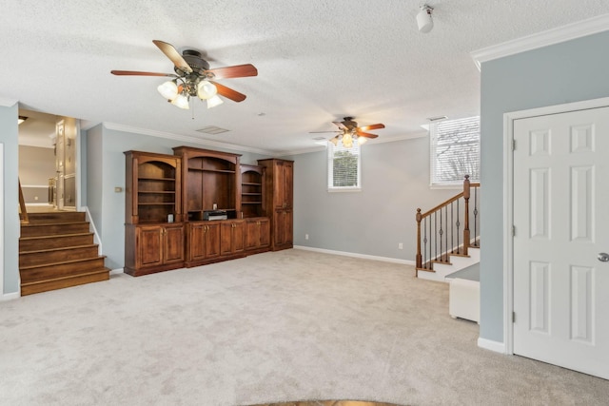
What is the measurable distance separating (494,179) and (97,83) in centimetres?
422

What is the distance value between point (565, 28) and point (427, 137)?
3547mm

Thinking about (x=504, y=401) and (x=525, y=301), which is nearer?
(x=504, y=401)

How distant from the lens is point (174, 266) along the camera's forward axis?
5.80 m

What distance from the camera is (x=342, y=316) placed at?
11.4 ft

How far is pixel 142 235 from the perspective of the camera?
5.36m

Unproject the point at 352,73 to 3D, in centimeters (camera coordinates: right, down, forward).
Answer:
(50, -134, 319)

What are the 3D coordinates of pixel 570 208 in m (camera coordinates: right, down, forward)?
(2.05, 0.04, 2.38)

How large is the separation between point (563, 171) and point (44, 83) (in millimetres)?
5143

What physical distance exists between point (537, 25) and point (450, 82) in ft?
3.69

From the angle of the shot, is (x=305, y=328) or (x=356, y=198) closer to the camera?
(x=305, y=328)

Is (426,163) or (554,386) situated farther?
(426,163)

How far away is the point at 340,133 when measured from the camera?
17.3 feet

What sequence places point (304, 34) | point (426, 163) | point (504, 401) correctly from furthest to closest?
point (426, 163), point (304, 34), point (504, 401)

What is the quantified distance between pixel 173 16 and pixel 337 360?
2.88m

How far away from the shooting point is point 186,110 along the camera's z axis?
4547 mm

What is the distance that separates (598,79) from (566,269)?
1444 mm

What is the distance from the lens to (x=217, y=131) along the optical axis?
5910 mm

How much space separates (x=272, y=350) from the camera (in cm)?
268

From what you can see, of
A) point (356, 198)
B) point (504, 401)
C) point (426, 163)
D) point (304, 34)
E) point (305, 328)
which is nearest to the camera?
point (504, 401)

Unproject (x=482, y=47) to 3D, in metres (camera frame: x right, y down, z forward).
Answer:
(1.52, -1.33, 2.63)

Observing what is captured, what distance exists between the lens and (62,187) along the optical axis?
673cm

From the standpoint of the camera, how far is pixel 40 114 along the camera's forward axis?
6.68 meters
